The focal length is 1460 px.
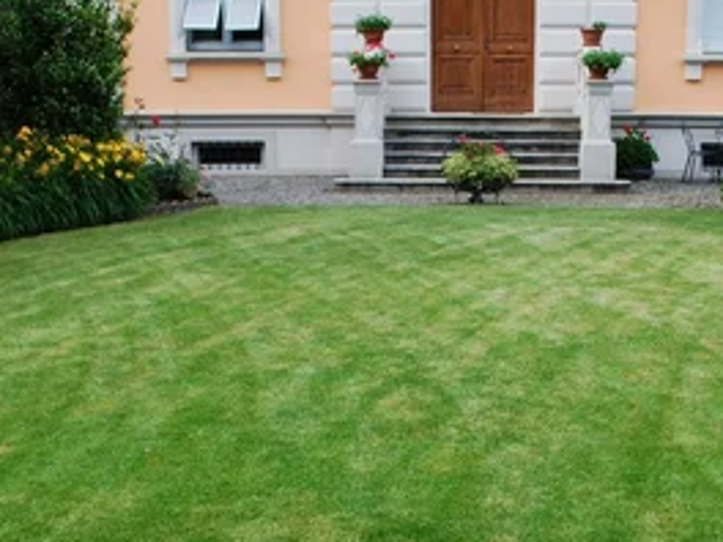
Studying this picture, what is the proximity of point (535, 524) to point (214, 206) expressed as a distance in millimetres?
11482

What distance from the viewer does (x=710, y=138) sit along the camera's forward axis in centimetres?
2084

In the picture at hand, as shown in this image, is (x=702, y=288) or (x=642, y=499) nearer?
(x=642, y=499)

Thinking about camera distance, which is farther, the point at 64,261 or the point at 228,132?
the point at 228,132

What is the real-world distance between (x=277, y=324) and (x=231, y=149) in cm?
1365

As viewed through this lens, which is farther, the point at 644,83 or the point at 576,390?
the point at 644,83

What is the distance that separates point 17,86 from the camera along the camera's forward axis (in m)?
15.6

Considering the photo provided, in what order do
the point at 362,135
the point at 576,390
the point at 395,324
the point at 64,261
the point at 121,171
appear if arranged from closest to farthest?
the point at 576,390 → the point at 395,324 → the point at 64,261 → the point at 121,171 → the point at 362,135

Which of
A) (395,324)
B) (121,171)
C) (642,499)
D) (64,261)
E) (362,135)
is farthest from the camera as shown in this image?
(362,135)

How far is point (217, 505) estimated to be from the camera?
5.00 m

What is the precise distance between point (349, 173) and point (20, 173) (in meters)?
7.17

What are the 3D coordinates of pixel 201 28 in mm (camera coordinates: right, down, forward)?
(-2251, -3417, 21267)

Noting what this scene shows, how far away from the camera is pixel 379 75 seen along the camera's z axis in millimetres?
19998

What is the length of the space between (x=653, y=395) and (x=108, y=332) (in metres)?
3.09

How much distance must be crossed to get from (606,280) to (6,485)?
5.14m

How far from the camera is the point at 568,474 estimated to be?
5.26 meters

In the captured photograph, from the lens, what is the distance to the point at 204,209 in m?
15.6

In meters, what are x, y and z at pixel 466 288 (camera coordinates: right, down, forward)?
(0.66, 0.11, 9.19)

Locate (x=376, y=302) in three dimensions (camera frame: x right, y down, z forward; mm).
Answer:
(92, 189, 8751)

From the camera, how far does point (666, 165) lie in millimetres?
20931

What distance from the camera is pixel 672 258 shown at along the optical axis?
10.5 meters

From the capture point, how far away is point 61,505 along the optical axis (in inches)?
199

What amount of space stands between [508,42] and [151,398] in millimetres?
15488
